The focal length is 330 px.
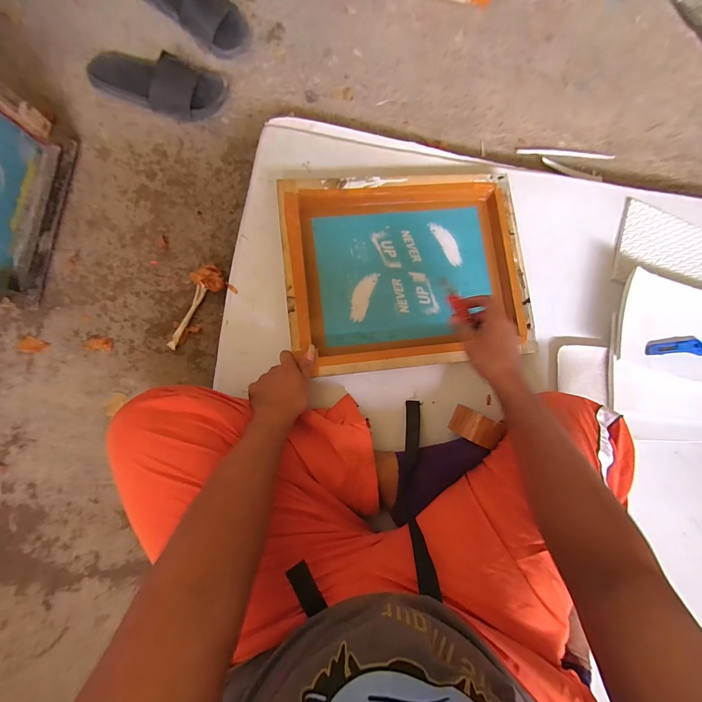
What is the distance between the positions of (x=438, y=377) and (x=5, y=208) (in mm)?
834

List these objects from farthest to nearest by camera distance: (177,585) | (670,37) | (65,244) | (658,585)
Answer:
(670,37) > (65,244) > (658,585) > (177,585)

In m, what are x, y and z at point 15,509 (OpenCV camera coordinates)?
(-0.588, 0.278, 0.570)

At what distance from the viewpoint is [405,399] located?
2.058ft

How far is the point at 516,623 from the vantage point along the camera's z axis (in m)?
0.386

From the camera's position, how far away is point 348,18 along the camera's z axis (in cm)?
76.3

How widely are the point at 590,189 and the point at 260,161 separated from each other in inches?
27.50

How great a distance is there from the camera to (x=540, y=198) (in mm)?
729

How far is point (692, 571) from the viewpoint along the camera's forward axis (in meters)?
0.668

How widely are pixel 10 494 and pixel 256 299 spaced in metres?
0.548

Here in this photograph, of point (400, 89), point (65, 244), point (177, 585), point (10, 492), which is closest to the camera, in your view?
point (177, 585)

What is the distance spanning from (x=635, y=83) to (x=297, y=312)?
3.482 ft

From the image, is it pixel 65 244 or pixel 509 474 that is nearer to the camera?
pixel 509 474

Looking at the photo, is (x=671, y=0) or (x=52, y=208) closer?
(x=52, y=208)

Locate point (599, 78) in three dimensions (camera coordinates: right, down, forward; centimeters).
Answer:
(63.3, -69.5, 83.0)

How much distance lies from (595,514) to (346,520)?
318 mm

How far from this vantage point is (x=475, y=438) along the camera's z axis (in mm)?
555

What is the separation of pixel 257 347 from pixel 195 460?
0.239 metres

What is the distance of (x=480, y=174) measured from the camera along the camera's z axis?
25.56 inches

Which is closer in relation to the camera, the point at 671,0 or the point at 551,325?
the point at 551,325

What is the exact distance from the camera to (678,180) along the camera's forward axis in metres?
0.806

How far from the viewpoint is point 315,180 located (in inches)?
24.11

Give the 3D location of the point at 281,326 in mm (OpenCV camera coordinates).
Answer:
(-128, -45, 597)
